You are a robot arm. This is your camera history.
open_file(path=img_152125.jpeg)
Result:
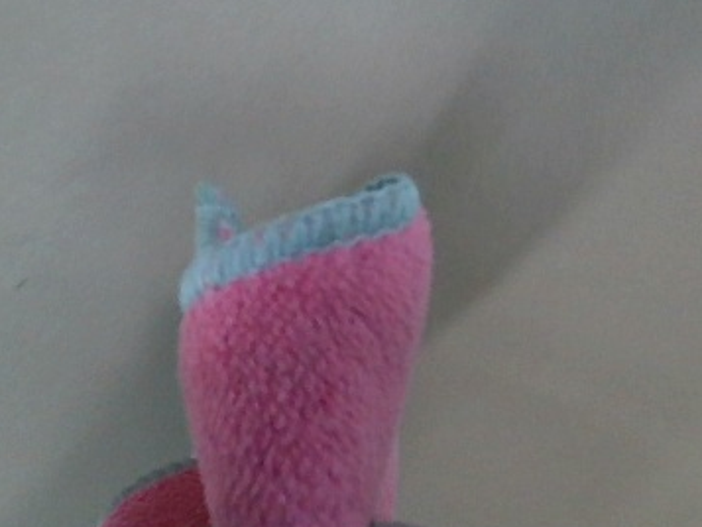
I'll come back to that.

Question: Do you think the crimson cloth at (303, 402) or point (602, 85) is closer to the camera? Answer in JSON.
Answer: {"result": "crimson cloth at (303, 402)"}

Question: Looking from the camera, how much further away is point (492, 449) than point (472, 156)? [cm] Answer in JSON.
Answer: {"result_cm": 4.6}

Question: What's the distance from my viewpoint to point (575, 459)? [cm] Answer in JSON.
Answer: {"result_cm": 31.4}

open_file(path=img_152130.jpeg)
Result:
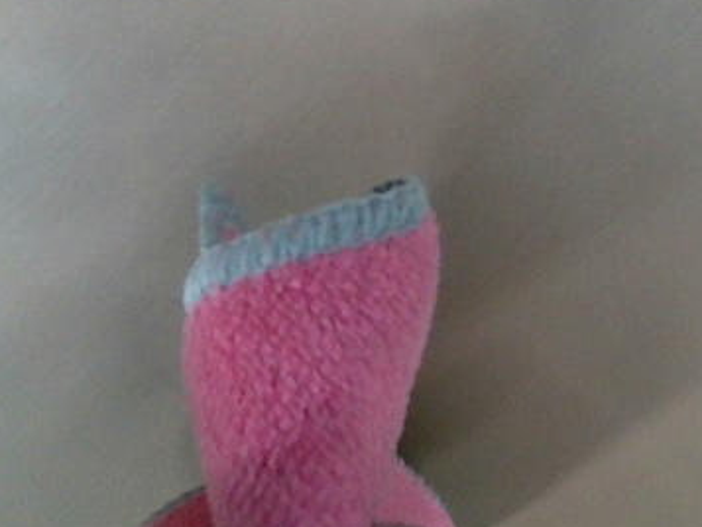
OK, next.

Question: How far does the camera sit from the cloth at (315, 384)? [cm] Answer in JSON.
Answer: {"result_cm": 11.3}

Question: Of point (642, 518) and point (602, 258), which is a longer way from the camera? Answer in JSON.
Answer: {"result": "point (642, 518)"}

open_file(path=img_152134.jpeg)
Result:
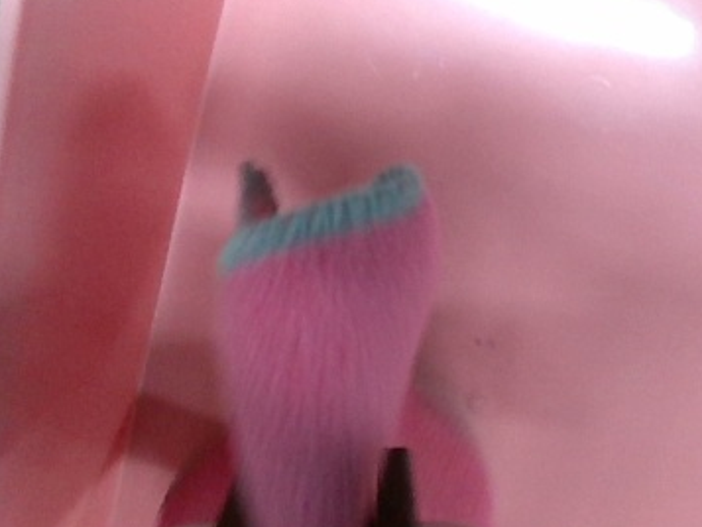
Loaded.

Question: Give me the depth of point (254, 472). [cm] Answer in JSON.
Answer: {"result_cm": 13.1}

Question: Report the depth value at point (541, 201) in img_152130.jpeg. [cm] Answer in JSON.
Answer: {"result_cm": 19.2}

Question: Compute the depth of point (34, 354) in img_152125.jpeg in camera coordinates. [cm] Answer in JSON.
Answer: {"result_cm": 28.8}

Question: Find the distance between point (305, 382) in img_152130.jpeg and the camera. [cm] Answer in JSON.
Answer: {"result_cm": 11.3}

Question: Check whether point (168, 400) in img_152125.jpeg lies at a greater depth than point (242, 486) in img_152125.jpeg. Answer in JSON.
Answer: {"result": true}

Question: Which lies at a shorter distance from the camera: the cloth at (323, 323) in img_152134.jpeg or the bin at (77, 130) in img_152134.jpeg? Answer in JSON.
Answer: {"result": "cloth"}

